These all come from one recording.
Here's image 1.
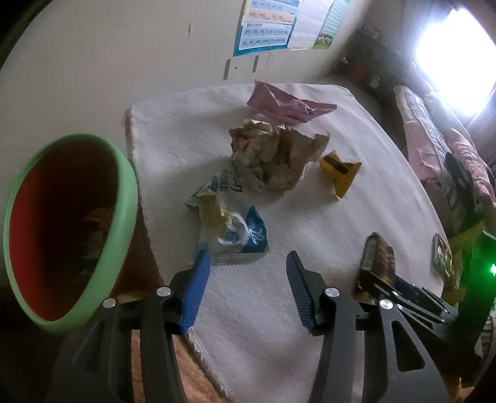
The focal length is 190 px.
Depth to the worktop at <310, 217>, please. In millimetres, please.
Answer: 206
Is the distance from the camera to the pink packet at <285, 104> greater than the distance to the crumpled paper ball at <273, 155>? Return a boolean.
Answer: true
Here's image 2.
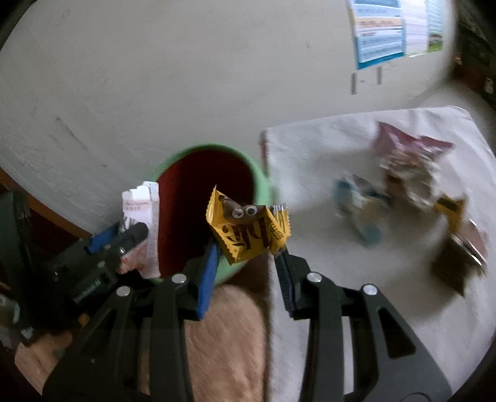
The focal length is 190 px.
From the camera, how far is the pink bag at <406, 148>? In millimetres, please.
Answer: 180
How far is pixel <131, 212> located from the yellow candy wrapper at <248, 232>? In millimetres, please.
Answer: 118
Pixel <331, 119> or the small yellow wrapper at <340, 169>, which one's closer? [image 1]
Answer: small yellow wrapper at <340, 169>
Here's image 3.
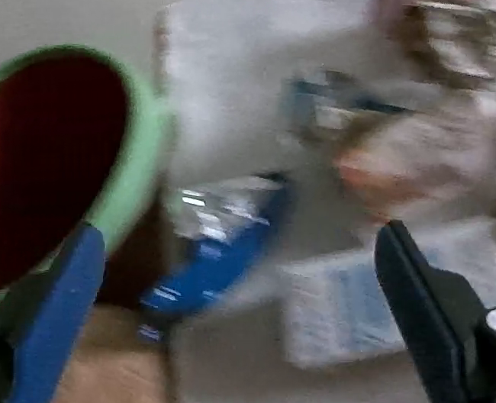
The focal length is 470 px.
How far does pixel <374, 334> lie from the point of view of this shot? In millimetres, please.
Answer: 203
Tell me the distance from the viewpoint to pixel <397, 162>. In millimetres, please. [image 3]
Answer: 228
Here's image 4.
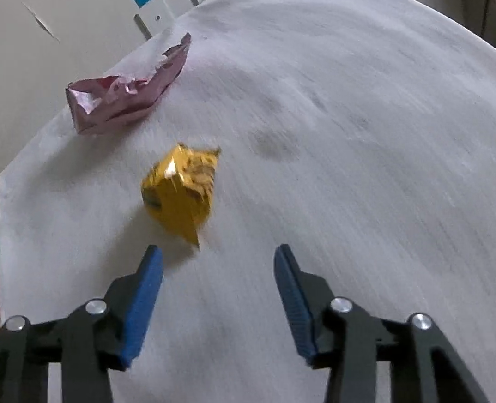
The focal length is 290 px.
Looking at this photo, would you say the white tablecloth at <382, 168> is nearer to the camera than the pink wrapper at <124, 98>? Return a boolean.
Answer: true
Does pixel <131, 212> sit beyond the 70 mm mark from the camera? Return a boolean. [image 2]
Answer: true
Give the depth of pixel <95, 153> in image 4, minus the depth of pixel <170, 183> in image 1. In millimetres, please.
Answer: 43
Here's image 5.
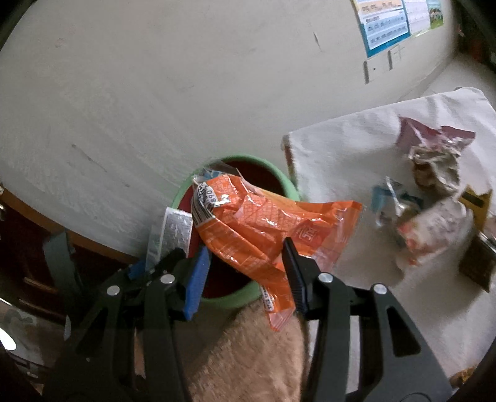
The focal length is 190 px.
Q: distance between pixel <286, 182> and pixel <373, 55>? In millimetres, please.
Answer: 582
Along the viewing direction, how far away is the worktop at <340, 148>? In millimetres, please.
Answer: 257
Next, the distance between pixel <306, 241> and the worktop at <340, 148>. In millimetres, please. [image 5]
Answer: 193
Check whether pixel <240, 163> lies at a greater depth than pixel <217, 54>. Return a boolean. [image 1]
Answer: false
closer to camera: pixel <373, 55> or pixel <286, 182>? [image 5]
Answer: pixel <286, 182>
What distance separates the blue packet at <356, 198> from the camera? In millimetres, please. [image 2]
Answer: 165
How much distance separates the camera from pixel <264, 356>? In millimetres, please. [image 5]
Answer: 144
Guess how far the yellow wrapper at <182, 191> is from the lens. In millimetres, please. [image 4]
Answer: 145
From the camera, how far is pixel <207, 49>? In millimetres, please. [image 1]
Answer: 390
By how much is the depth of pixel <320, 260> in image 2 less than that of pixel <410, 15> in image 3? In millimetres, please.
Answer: 45
